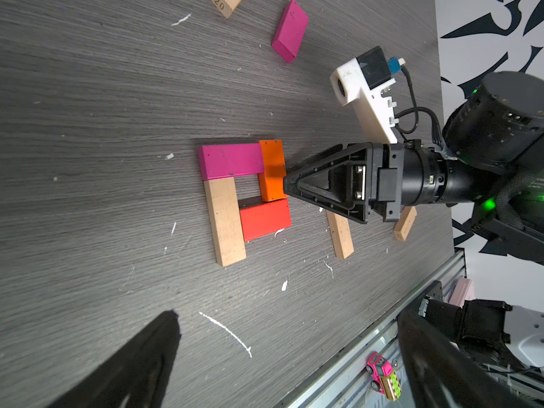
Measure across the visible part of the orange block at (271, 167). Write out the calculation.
Physical size ≈ 6.0 cm
Edges: (270, 140), (273, 200)
Size in pixels = √((273 - 270)² + (200 - 140)²) = 60 px
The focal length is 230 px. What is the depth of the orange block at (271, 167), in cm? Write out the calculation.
Distance from the camera = focal length × physical size / size in pixels = 230 × 6.0 / 60 = 23.0 cm
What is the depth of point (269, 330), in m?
0.250
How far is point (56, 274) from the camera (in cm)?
14.9
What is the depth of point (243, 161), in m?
0.221
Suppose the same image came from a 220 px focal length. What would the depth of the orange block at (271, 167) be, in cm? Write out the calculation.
Distance from the camera = focal length × physical size / size in pixels = 220 × 6.0 / 60 = 22.0 cm
